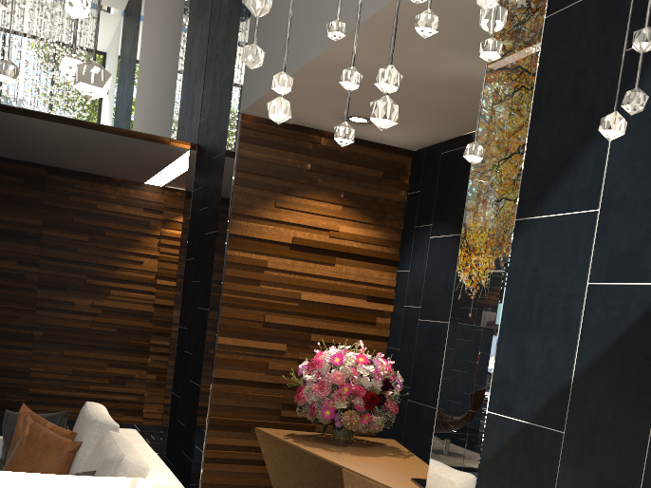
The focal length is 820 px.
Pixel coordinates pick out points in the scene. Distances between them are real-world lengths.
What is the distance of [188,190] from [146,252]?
9.03ft

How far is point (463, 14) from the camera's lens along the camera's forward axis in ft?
11.7

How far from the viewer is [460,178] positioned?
545 centimetres

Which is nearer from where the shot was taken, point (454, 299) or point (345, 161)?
point (454, 299)

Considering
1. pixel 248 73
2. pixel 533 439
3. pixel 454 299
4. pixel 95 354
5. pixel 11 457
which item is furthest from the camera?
pixel 95 354

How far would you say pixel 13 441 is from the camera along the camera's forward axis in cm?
442

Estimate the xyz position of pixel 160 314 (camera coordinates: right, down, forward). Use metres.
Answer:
(-1.94, 0.84, 9.74)

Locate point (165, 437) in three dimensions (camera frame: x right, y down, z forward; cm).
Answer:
(-138, 164, 689)

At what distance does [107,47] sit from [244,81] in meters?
1.63

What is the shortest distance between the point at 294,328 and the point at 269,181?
102 centimetres

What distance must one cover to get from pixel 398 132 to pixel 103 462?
10.4 ft

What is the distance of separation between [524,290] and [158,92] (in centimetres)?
519

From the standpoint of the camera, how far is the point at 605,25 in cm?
218

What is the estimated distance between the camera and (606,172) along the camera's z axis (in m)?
2.06

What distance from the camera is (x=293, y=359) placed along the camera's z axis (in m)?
5.81

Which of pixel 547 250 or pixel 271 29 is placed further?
pixel 271 29

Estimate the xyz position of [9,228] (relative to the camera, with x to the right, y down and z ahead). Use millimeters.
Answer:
(-3450, -143, 9243)

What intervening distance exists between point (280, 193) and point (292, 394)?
140 centimetres

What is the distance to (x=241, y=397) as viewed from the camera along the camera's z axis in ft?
18.5

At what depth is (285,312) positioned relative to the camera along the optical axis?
5.80m

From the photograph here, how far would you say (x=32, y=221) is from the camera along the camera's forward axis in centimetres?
933

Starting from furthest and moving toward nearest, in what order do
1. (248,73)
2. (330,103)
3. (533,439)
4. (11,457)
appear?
(248,73) → (330,103) → (11,457) → (533,439)

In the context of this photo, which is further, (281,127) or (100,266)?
(100,266)
